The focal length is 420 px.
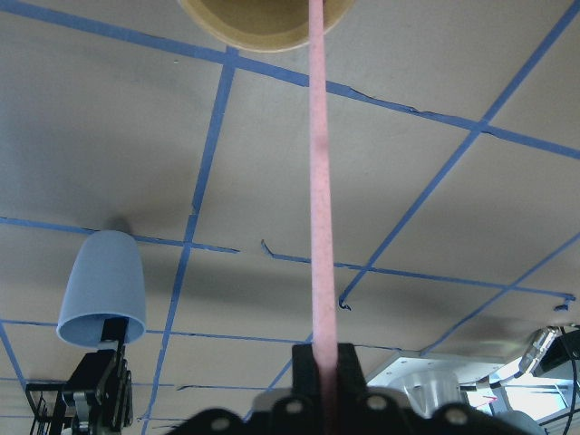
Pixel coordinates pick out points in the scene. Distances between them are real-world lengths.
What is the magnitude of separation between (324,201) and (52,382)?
0.846 m

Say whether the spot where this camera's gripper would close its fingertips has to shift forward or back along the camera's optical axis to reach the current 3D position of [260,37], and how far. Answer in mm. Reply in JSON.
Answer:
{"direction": "forward", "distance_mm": 31}

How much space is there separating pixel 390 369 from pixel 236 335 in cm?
34.0

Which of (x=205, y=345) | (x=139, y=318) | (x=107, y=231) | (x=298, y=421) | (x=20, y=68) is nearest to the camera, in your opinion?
(x=298, y=421)

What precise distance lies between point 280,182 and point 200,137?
0.314 ft

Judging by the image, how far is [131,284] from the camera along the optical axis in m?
0.422

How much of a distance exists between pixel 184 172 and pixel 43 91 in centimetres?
13.5

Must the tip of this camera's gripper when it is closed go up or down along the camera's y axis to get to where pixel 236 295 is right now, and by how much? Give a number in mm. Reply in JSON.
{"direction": "down", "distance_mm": 57}

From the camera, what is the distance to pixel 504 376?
908 mm

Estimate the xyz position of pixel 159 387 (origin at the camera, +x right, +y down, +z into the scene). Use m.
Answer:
(-0.277, 0.353, 0.856)

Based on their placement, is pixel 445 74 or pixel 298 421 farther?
pixel 445 74

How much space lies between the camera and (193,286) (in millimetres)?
575

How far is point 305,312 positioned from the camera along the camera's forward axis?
658 mm

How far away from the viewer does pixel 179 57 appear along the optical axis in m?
0.324

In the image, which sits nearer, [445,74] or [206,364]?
[445,74]

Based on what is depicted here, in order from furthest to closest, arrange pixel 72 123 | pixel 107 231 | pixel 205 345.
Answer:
pixel 205 345, pixel 107 231, pixel 72 123

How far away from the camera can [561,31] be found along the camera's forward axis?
0.332 m

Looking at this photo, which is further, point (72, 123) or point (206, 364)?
point (206, 364)

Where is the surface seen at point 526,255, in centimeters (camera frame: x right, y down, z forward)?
(32.1, 5.6, 58.2)

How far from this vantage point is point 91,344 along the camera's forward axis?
17.04 inches

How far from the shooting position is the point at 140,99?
34.8cm

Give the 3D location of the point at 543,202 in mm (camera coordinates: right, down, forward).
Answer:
(294, -14, 496)

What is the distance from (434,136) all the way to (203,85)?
22.1cm

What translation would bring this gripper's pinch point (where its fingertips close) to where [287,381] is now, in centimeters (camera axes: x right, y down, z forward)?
(-2.7, 29.3, 72.8)

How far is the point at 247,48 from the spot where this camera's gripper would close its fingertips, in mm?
142

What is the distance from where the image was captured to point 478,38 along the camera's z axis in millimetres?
332

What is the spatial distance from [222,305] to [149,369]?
0.904 feet
